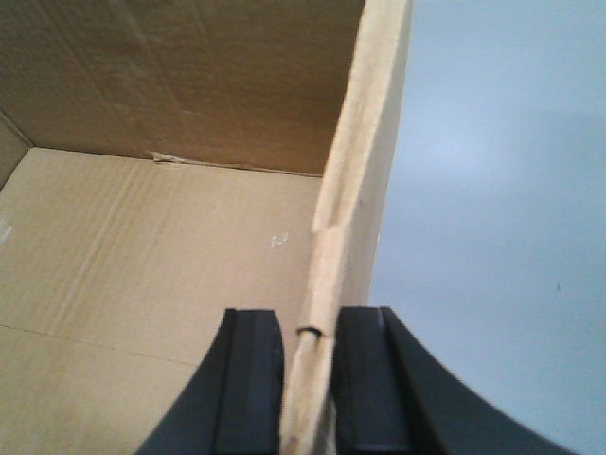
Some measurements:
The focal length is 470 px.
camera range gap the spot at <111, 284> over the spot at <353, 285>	198 mm
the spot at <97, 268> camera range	328 mm
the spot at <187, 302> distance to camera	311 mm
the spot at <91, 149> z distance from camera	376 mm
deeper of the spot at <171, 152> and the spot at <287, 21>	the spot at <171, 152>
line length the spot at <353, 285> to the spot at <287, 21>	155 mm
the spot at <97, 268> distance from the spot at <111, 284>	18 mm
